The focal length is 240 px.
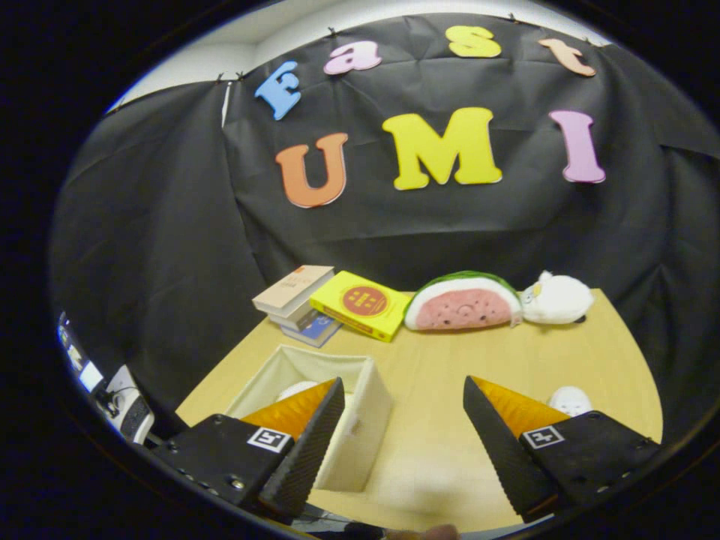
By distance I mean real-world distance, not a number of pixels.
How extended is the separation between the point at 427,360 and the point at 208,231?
1054 millimetres

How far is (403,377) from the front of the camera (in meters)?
0.464

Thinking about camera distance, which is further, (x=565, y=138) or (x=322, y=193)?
(x=322, y=193)

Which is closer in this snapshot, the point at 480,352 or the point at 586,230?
the point at 480,352

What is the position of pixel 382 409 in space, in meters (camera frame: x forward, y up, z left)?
(0.343, -0.270, -0.026)

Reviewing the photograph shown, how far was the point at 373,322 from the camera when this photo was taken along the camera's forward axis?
1.954 feet

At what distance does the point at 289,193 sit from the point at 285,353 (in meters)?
0.764

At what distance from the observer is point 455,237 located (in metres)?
0.747

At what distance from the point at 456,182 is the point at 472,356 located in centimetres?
59.1

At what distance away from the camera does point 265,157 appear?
3.045 ft

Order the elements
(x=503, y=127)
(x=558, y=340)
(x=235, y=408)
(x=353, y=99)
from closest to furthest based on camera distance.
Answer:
(x=235, y=408), (x=558, y=340), (x=503, y=127), (x=353, y=99)

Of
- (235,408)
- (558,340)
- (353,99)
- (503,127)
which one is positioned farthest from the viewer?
(353,99)

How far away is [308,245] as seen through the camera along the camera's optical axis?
1.000 meters

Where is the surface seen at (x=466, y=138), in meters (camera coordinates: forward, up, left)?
(0.601, 0.486, -0.308)

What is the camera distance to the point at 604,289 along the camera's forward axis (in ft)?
1.836

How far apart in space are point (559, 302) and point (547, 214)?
36.7 centimetres

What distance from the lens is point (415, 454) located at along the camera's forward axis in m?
0.268

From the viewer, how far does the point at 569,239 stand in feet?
1.893

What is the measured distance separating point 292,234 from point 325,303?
495 millimetres

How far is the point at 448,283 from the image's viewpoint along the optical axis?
21.19 inches

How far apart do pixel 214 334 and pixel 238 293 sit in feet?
0.856

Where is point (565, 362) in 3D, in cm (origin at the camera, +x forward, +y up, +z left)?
(33.2, -23.0, -42.1)

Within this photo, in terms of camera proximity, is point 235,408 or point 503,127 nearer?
point 235,408
